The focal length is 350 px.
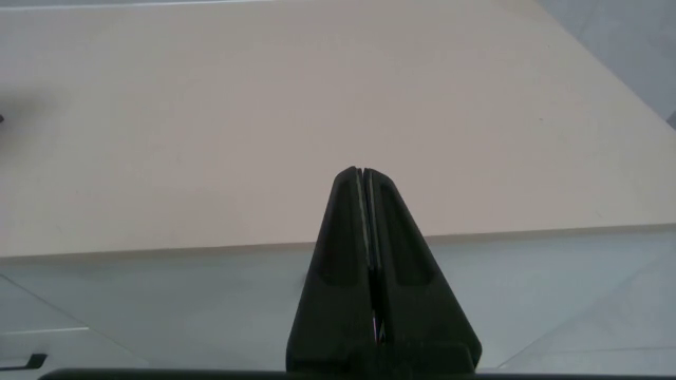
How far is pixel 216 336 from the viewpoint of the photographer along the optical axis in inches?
23.87

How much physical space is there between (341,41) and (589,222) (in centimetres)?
48.9

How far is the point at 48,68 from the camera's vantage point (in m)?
0.575

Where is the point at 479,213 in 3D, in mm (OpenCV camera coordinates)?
(161, 30, 385)

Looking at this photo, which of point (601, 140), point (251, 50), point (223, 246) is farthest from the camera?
point (251, 50)

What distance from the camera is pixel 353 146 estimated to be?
0.456m

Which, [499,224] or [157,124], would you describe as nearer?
[499,224]

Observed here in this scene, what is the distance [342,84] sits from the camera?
54.8cm

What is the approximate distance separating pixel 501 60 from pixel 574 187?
11.38 inches

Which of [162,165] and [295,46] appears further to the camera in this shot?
[295,46]

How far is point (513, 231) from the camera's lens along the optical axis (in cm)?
36.9

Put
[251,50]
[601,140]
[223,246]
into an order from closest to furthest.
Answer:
[223,246] < [601,140] < [251,50]

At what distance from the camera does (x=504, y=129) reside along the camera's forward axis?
477 mm

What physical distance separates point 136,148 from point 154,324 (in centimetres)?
30.0

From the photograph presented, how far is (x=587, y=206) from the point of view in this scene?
1.274 feet

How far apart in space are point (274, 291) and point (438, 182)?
26.0cm

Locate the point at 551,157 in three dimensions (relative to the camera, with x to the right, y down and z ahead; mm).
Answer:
(277, -38, 438)

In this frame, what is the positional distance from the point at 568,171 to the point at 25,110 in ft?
2.462

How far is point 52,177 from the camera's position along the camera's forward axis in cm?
41.5

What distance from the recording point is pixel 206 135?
46.7cm

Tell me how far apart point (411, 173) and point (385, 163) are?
36 millimetres

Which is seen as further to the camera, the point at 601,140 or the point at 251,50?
the point at 251,50

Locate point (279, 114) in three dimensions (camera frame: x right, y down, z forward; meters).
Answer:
(-0.082, -0.106, 0.500)
